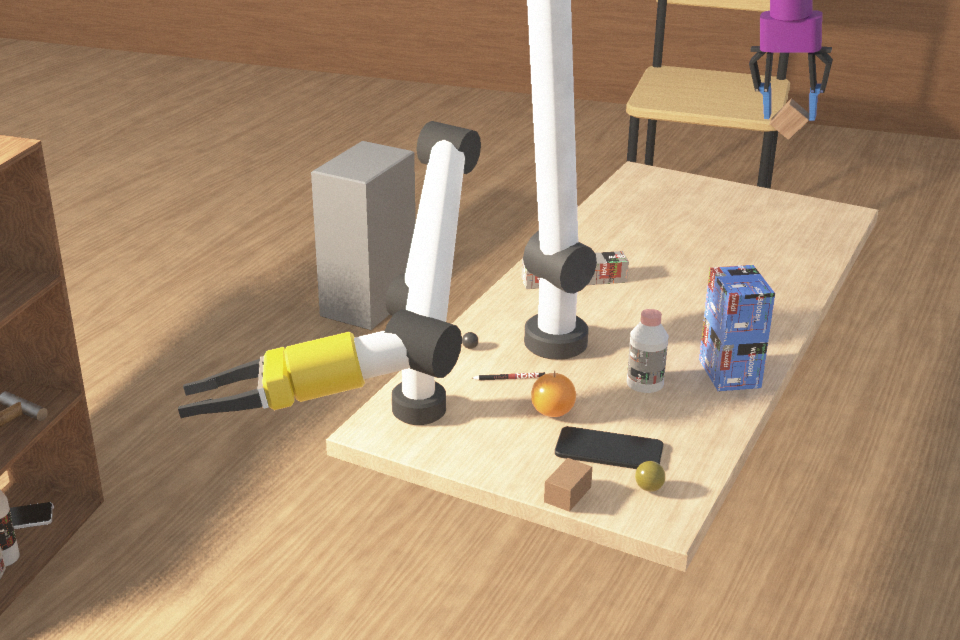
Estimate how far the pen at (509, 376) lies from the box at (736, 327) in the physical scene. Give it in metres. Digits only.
0.34
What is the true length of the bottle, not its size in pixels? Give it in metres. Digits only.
0.13
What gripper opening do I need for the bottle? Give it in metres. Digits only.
0.05
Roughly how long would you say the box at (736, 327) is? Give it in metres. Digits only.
0.19
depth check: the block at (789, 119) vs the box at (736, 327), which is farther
block
